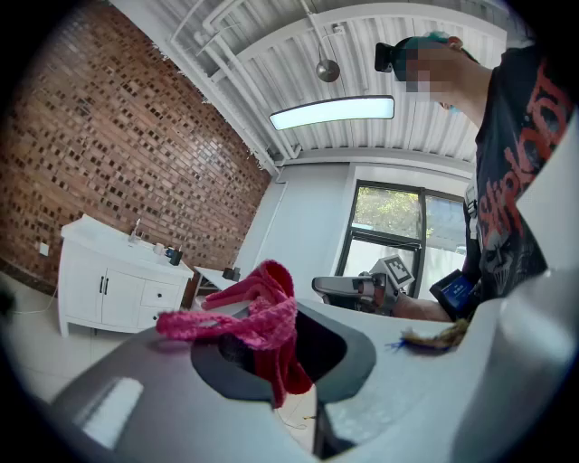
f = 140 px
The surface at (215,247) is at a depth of 1.65 metres.
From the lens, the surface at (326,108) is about 0.98 metres away.
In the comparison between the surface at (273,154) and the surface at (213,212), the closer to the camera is the surface at (213,212).
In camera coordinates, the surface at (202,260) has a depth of 1.50 metres.
